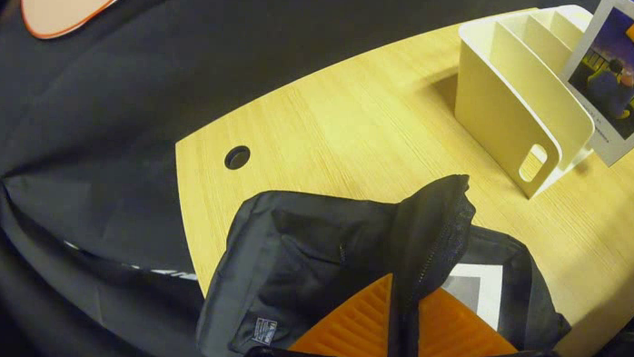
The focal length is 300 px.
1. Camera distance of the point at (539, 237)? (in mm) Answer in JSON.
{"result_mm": 337}
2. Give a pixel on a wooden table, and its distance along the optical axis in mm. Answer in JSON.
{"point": [362, 125], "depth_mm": 545}
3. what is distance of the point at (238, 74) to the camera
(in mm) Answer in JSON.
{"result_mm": 573}
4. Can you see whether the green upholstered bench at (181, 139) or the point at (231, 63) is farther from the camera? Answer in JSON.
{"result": null}
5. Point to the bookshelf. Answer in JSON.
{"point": [520, 98]}
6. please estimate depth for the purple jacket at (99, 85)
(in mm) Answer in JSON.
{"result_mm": null}
